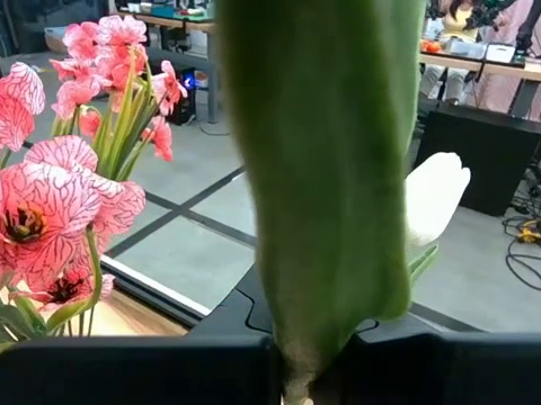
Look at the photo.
- Please report the distance between the lens and the surface at 223,154. [meters] Digits only.
= 2.86
- Which is closer to the camera if you compare the white flower near 321,226 and the surface at 524,223?
= white flower near 321,226
- Is the surface at 537,137 nearer the camera than the surface at 182,30 is? Return a boolean.
= true
- what is distance of the surface at 534,57 to the camera
[meters] Digits only.
= 2.27
- Which is farther out, the surface at 304,358 or the surface at 87,60?
= surface at 87,60
- I want to know how far the white flower near 321,226 is from the surface at 223,154. [meters] Digits only.
= 2.85
